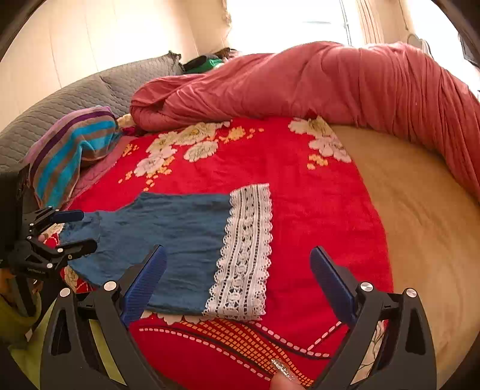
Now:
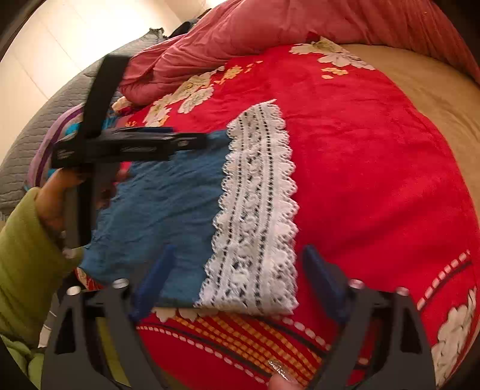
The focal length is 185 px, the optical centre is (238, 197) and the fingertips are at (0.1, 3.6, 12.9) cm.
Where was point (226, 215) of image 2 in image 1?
[226, 260]
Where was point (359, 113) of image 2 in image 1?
[324, 205]
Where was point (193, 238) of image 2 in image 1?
[199, 271]
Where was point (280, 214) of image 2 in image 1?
[260, 266]
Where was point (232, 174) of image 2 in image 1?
[231, 234]
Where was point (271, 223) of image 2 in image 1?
[255, 269]
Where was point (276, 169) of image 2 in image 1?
[261, 238]
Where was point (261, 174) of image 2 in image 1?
[251, 239]
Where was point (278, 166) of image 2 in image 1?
[262, 236]
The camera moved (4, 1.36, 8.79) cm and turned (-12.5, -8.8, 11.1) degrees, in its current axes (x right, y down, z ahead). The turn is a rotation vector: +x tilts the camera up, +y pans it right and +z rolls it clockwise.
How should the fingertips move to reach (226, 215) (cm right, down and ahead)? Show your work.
Match in image 1: (226, 260)
Lens distortion: small
Without the rotation = (226, 260) rotated by (12.5, 8.8, -11.1) degrees = (262, 216)
Disparity in x = 262 - 226 = 36 px
Pixels from centre = 262 - 238 = 24 px
Depth = (focal length * move right - pixels from centre * move ahead) / disparity = (185 * 4 - 24 * 8.79) / 36 = (740 - 210.96) / 36 = 529.04 / 36 = 14.7 cm
Right of the camera = (x - centre x) * depth / focal length = (226 - 238) * 14.7 / 185 = -1.0 cm
Down from the camera = (y - centre y) * depth / focal length = (215 - 197) * 14.7 / 185 = 1.4 cm
Offset = (right, down, depth) - fingertips = (-1.0, 1.4, 14.7) - (0.1, 3.6, 12.9) = (-1.1, -2.2, 1.8) cm
Is that point where the fingertips would close? no
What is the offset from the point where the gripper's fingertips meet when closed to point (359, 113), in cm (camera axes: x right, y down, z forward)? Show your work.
Match in image 1: (324, 205)
Lens distortion: too large to triangulate
Depth by eye: about 14.1 cm
Right of the camera: about 12.1 cm
Down from the camera: about -8.4 cm
Offset = (right, down, depth) - fingertips = (12.1, -8.4, 14.1) - (0.1, 3.6, 12.9) = (12.0, -12.0, 1.2) cm
Is that point where the fingertips would close? no
